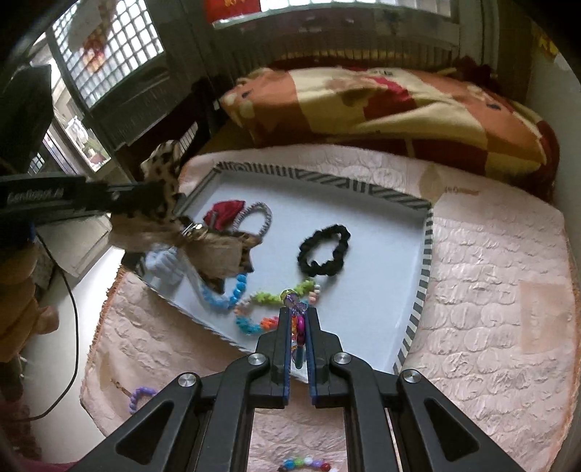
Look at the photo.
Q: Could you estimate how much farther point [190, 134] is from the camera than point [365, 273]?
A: 13.1 inches
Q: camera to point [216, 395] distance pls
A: 2.3 inches
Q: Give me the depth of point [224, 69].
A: 20.3 inches
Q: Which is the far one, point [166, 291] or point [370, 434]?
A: Point [166, 291]
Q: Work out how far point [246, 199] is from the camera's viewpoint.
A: 12.8 inches
